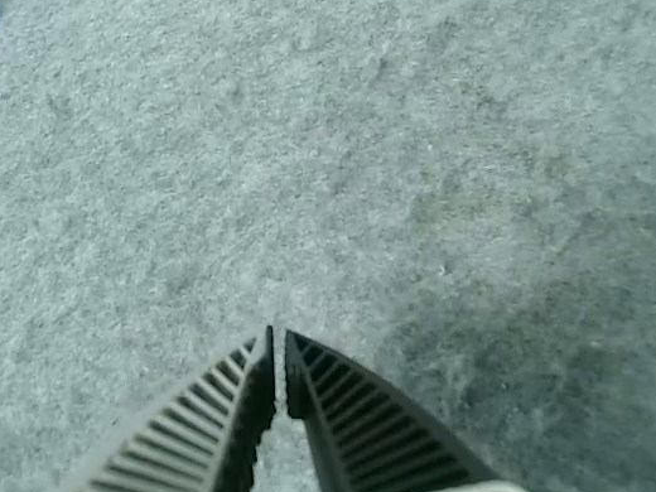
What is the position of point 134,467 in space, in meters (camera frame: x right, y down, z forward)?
(-0.028, 0.032, 0.083)

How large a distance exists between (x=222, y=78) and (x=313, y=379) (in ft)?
0.645

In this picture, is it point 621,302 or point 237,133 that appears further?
point 237,133

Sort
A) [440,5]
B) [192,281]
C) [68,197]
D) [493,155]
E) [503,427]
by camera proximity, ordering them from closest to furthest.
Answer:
[503,427]
[493,155]
[192,281]
[440,5]
[68,197]

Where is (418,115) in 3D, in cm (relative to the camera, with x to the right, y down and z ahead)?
(3.5, -5.0, 22.0)

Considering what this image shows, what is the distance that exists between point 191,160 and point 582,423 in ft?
0.601

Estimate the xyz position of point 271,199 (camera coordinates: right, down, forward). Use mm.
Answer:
(-22, -18, 226)

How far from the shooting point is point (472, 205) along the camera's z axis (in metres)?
0.194

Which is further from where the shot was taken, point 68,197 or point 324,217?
point 68,197

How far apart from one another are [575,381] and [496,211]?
0.060 metres

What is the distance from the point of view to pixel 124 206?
253 mm

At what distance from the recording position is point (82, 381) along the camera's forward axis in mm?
218

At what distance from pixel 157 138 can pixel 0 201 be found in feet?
0.299

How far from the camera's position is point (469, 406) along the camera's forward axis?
165 mm

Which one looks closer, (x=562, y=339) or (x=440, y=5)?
(x=562, y=339)

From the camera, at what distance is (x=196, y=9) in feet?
0.994

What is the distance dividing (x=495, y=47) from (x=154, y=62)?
17.1 centimetres

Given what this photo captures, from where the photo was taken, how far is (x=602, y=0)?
0.705 ft

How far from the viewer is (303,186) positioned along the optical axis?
223 mm

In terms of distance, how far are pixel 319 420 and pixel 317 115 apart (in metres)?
0.165

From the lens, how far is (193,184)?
244mm

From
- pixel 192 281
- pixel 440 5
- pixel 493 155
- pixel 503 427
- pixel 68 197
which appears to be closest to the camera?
pixel 503 427

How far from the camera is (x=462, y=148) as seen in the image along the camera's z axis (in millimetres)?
206
